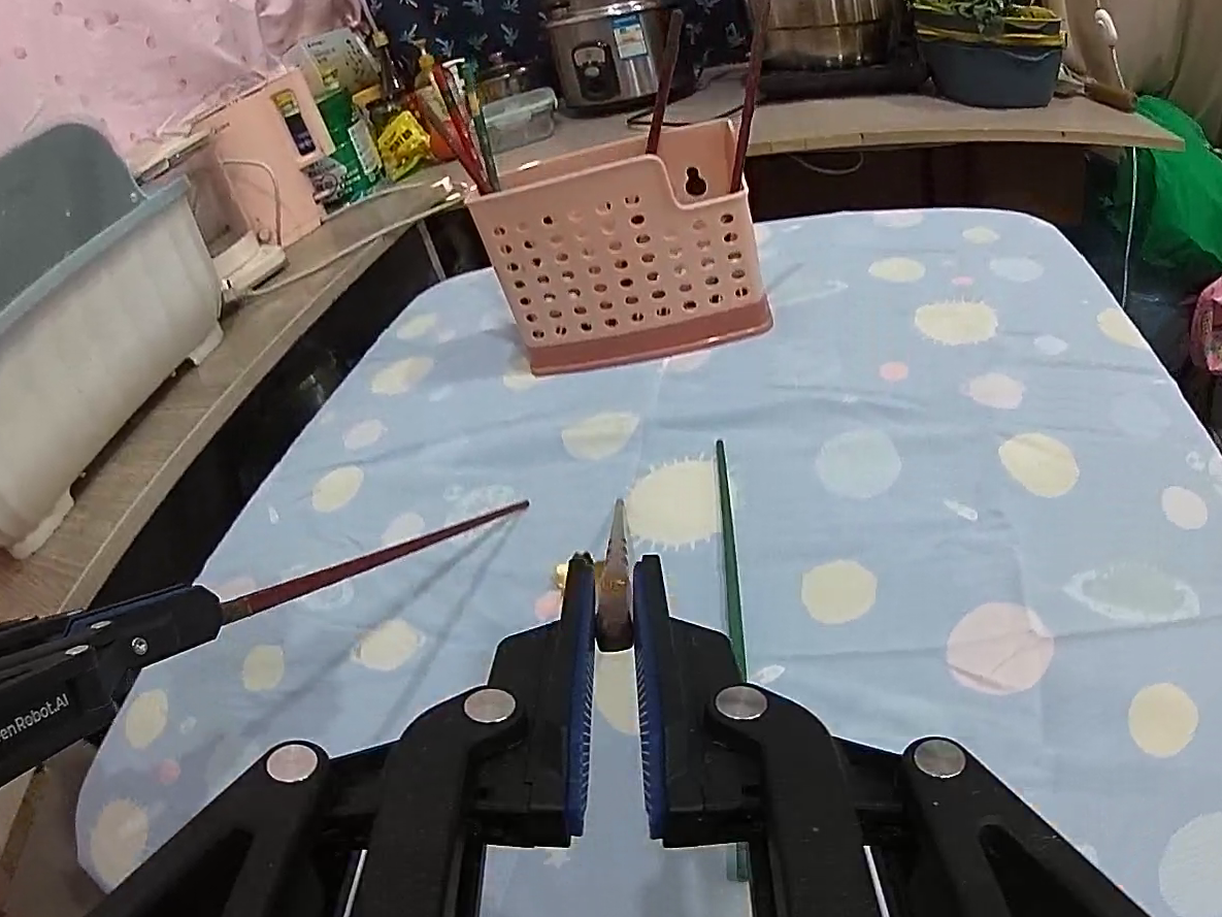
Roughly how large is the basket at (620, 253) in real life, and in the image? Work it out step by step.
Real span ≈ 17.9 cm
Edge pixels: (499, 281), (751, 222)
Span in pixels = √((751 - 499)² + (281 - 222)²) = 259 px
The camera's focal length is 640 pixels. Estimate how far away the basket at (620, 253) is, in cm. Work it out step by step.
Distance from the camera = focal length · real span / span in pixels = 640 · 17.9 / 259 = 44.2 cm
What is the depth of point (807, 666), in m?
0.246
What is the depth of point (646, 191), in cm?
38.6
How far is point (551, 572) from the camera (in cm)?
32.6
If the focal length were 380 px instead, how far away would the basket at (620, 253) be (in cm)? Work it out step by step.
Distance from the camera = focal length · real span / span in pixels = 380 · 17.9 / 259 = 26.3 cm
